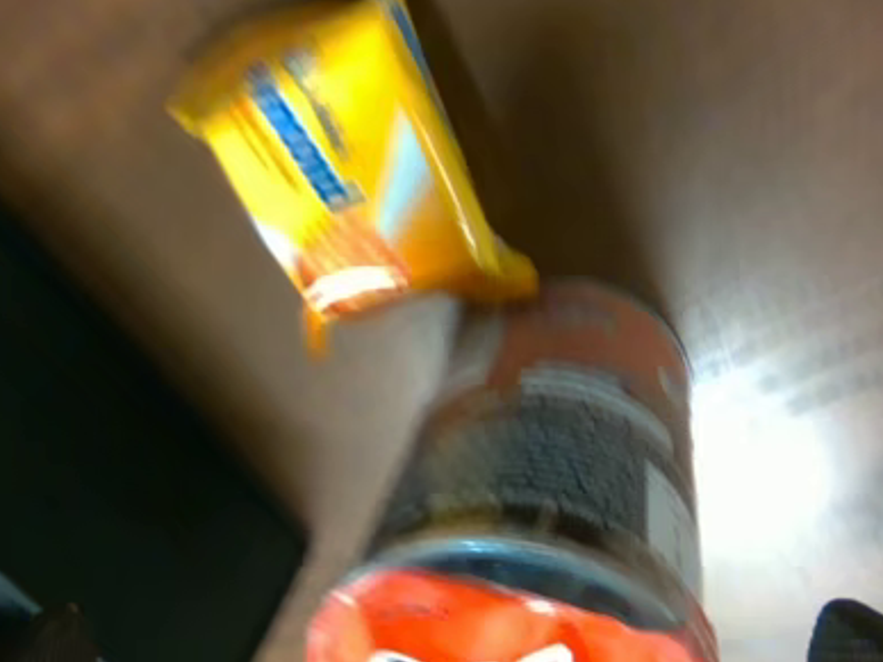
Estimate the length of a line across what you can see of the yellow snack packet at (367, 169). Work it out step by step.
Real size ≈ 4.9 cm
Opposite edges: (256, 223), (449, 130)
Apparent size = √((449 - 256)² + (223 - 130)²) = 214 px
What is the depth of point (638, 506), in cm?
12.3
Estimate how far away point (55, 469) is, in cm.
19.6
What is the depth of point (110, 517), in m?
0.203
